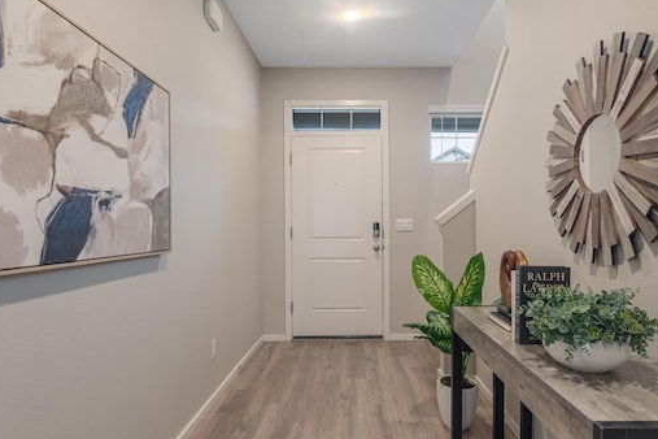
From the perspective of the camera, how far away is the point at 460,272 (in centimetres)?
285

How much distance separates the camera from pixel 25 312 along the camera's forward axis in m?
1.21

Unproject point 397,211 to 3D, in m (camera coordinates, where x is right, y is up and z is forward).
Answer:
(0.69, 0.08, 4.07)

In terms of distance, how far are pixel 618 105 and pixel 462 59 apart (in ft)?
10.1

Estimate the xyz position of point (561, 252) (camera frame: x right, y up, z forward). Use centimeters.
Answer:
(99, -14, 169)

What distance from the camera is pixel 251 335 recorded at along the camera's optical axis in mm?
3686

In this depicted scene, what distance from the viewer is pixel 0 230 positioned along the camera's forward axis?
1.09m

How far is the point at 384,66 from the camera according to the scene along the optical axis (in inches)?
160

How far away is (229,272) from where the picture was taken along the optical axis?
3.07 metres

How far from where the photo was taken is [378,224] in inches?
160

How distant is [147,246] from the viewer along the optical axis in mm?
1816

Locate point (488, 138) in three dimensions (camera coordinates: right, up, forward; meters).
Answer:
(1.00, 0.51, 2.53)

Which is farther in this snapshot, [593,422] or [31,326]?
[31,326]

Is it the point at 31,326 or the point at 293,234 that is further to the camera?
the point at 293,234

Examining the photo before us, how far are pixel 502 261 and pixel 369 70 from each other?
287cm

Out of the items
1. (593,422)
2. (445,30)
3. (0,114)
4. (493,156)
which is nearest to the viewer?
(593,422)

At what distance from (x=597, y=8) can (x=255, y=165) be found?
2.96m

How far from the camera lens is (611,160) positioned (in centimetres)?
133

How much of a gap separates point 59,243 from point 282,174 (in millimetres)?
2915

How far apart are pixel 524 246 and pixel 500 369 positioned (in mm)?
820

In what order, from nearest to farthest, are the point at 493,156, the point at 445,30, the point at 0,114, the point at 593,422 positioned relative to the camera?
the point at 593,422
the point at 0,114
the point at 493,156
the point at 445,30

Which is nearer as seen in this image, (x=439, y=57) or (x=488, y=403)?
(x=488, y=403)

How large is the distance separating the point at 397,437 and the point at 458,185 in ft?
8.39
